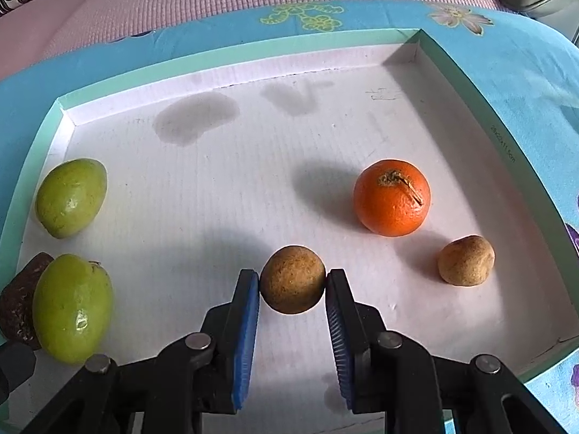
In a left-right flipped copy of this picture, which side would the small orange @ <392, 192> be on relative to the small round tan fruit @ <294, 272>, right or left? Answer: left
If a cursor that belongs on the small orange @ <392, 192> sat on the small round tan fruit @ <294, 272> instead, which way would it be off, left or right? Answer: left
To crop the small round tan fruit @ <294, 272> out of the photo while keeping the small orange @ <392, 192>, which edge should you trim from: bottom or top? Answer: bottom
